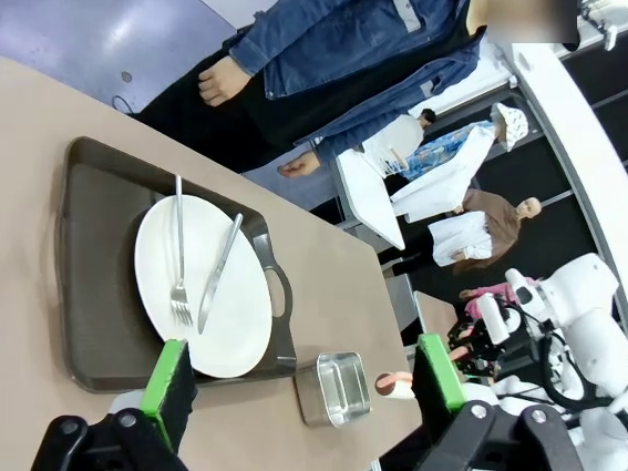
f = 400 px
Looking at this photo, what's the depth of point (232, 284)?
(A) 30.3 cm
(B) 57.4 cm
B
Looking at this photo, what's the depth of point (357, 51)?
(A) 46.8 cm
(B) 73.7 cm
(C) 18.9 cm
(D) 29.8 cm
B
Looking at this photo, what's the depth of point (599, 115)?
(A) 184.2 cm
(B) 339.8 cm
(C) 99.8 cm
B
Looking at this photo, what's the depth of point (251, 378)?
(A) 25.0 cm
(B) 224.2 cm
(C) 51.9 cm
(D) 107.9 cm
C
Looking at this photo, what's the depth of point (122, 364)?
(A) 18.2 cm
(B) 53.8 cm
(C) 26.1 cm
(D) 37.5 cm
D
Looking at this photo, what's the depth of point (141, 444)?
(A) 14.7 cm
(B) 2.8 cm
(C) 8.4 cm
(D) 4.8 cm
C
